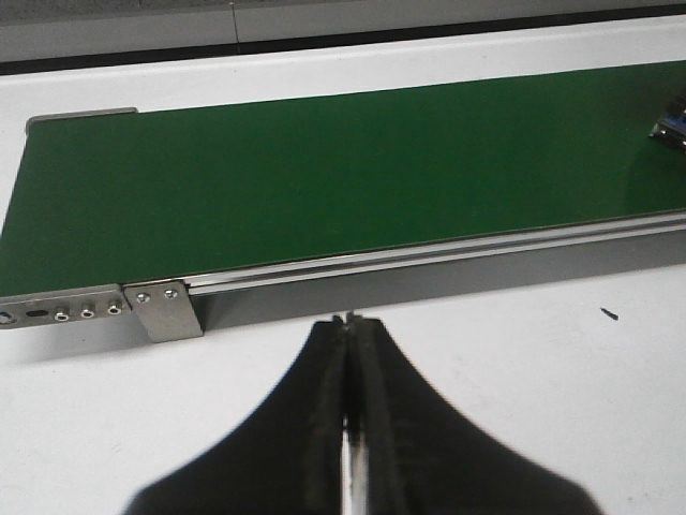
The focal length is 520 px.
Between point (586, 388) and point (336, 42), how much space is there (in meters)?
0.417

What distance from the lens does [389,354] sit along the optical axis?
97 millimetres

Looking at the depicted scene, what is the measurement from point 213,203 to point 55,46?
0.310 meters

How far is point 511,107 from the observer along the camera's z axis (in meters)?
0.401

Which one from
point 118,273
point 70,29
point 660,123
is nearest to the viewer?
point 118,273

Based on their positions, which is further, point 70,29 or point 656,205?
point 70,29

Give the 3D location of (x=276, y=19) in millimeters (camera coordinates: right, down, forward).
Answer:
(-69, -218, 539)

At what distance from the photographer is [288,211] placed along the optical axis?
338mm

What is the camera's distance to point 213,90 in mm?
515

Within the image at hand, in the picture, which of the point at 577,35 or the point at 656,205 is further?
the point at 577,35

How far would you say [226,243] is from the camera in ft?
1.058

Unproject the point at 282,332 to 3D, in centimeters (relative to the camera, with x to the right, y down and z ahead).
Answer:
(-4.2, 6.8, 36.3)

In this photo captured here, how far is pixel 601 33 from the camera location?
0.584m

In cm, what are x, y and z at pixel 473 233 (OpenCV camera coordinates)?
(8.1, 0.0, 32.9)

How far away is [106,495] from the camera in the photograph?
0.299m

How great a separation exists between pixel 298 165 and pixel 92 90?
0.891 ft

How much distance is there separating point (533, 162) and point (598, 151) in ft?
0.160

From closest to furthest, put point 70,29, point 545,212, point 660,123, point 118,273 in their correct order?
point 118,273, point 545,212, point 660,123, point 70,29

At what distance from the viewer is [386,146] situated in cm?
37.5

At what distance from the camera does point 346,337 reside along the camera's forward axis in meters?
0.113

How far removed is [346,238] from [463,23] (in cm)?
37.3

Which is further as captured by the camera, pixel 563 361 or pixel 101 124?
pixel 101 124
